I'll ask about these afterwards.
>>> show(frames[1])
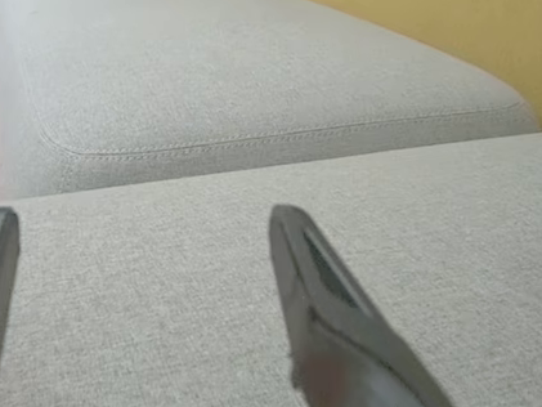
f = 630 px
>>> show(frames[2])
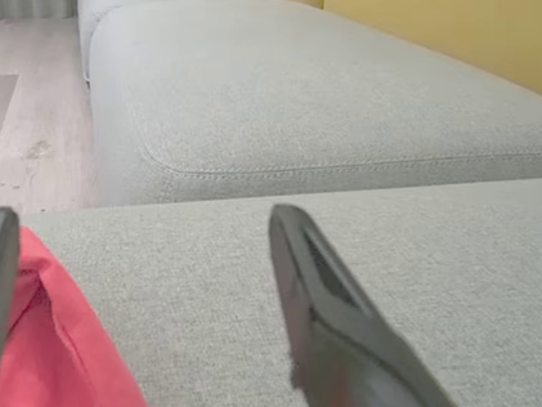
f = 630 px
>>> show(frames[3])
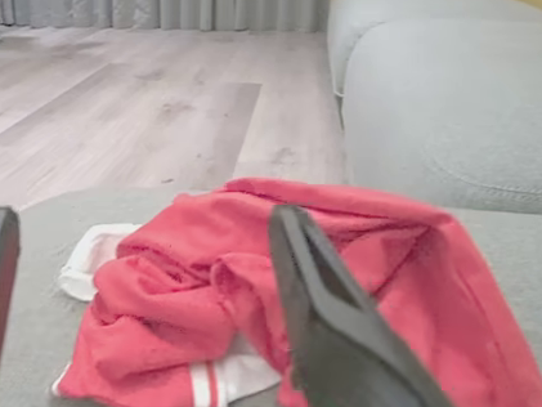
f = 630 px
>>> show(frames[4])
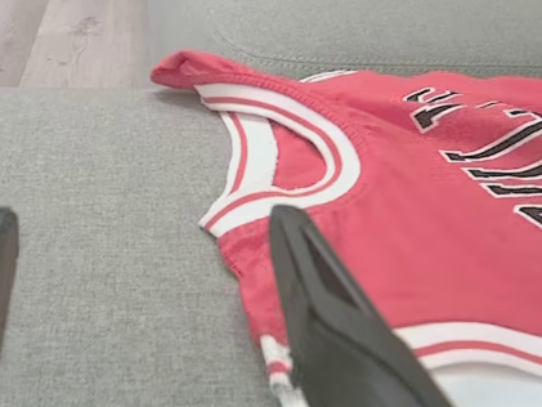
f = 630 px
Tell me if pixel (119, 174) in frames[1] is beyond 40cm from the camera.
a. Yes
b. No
a
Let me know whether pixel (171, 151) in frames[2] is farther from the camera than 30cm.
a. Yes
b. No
a
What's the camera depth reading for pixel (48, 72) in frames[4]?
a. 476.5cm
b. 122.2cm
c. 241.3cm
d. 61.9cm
b
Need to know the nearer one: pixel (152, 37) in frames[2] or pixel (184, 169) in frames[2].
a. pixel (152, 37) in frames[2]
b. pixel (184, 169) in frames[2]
b
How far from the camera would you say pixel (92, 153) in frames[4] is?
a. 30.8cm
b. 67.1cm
a
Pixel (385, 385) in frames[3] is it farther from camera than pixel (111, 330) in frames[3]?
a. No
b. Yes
a
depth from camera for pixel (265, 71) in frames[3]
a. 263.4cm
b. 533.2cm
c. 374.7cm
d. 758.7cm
a
